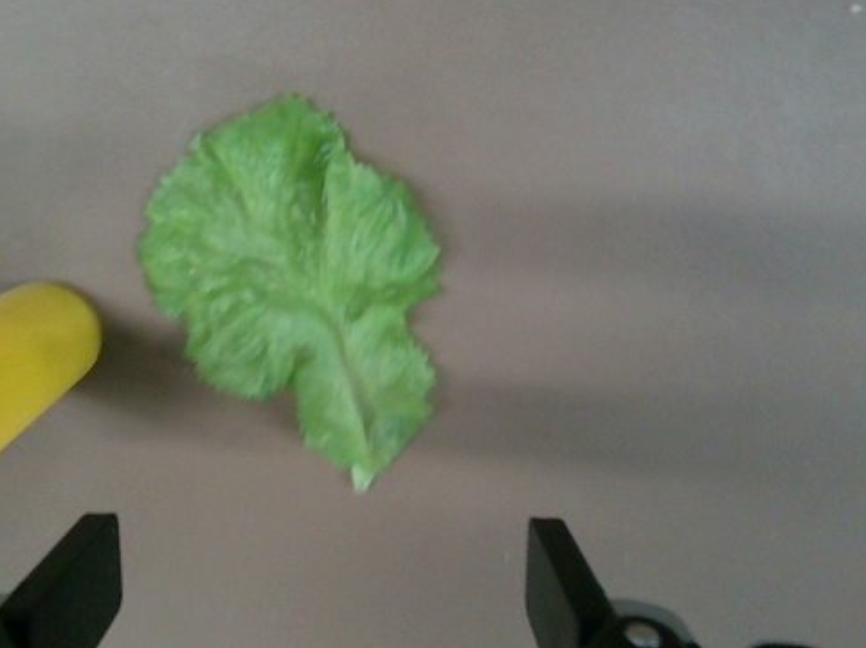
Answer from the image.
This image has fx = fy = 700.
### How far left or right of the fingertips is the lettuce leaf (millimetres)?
left 21 mm

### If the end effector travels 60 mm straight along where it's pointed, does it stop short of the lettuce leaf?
yes

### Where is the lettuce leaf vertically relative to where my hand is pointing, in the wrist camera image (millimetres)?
up 56 mm

